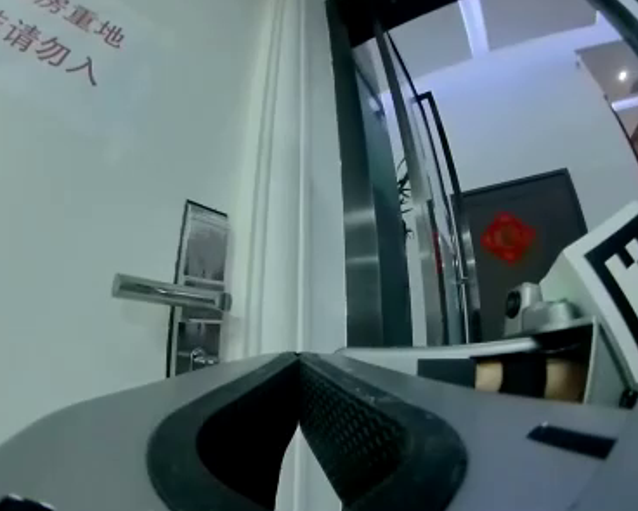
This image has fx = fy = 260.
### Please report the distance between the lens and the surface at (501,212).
Estimated at 337.7 cm.

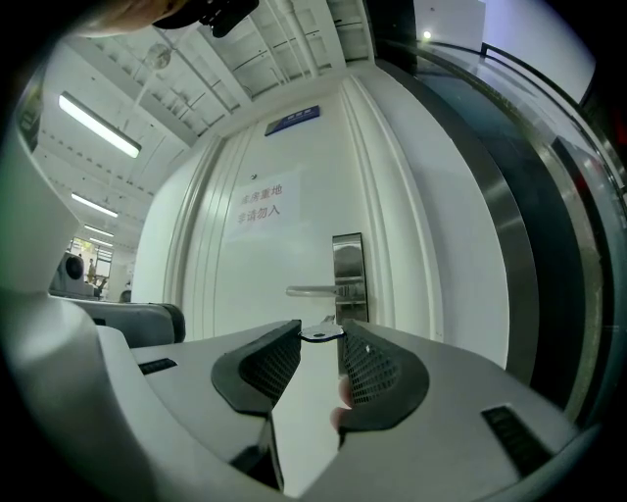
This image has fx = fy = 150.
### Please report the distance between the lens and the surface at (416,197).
Estimated at 26.3 cm.

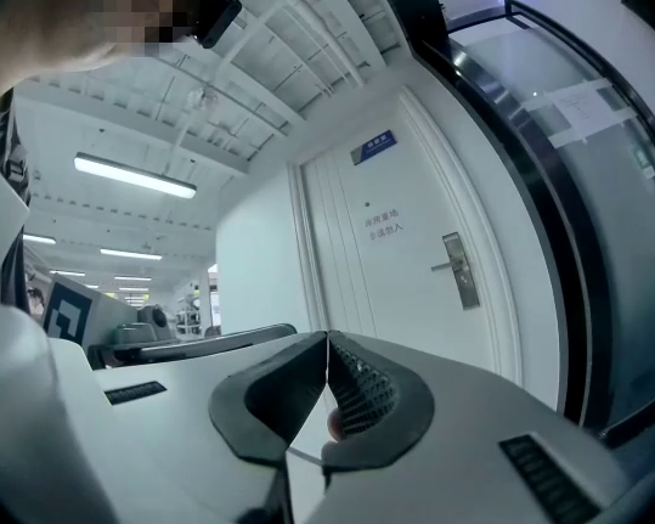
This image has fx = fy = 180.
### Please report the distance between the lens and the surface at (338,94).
Estimated at 115.6 cm.

